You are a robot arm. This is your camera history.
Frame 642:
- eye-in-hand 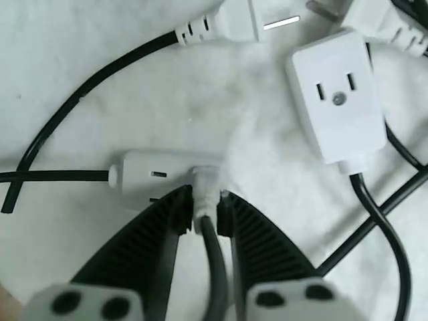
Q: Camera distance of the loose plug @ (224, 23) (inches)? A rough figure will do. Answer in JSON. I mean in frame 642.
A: {"value_in": 4}
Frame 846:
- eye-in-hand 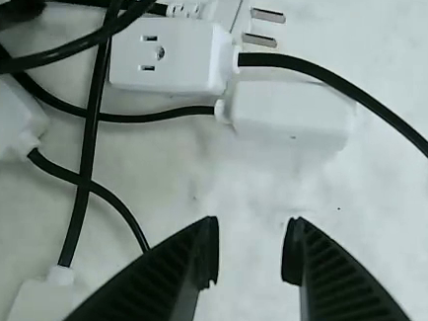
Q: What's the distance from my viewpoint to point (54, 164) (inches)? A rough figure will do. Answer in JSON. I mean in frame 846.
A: {"value_in": 8}
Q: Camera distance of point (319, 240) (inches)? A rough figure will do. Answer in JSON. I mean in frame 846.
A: {"value_in": 5}
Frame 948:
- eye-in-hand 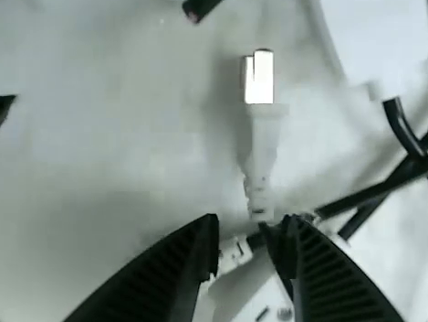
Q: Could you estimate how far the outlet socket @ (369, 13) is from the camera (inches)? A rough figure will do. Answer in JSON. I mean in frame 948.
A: {"value_in": 4}
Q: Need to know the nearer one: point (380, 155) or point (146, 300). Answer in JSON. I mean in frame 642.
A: {"value": "point (146, 300)"}
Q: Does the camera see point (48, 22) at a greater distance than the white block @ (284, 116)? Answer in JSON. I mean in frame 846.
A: {"value": true}
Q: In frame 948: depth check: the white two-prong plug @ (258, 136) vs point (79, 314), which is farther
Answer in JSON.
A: {"value": "white two-prong plug @ (258, 136)"}
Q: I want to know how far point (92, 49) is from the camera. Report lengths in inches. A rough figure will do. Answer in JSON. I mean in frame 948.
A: {"value_in": 6}
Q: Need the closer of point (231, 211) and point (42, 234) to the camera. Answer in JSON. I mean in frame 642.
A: {"value": "point (231, 211)"}
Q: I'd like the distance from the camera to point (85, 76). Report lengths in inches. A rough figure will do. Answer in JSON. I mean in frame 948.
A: {"value_in": 6}
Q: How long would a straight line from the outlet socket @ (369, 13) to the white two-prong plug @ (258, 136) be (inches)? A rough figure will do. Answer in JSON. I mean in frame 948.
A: {"value_in": 2}
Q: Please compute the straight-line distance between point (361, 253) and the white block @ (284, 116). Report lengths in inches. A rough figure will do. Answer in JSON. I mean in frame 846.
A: {"value_in": 3}
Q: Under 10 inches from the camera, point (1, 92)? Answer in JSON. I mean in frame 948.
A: {"value": true}
